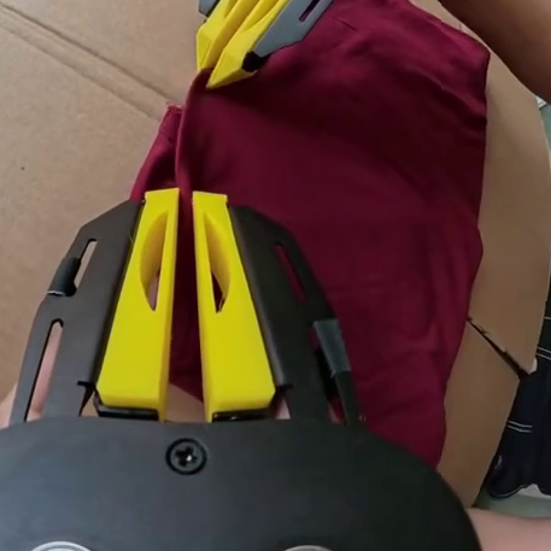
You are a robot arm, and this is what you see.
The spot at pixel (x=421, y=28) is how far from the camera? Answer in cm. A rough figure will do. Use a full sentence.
The estimated depth of the spot at pixel (x=421, y=28) from the camera is 44 cm.
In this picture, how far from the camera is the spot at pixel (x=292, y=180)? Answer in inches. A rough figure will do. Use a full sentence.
The range from the camera to the spot at pixel (x=292, y=180) is 12 in.
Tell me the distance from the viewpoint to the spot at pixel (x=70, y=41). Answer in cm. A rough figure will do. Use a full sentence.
The spot at pixel (x=70, y=41) appears at a camera distance of 23 cm.
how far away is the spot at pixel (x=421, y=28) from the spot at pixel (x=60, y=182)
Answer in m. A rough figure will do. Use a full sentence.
The real-world distance between the spot at pixel (x=60, y=182) and the spot at pixel (x=421, y=28) is approximately 0.56 m.
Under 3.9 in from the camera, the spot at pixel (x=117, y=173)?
no
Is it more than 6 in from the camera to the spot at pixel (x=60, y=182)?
yes
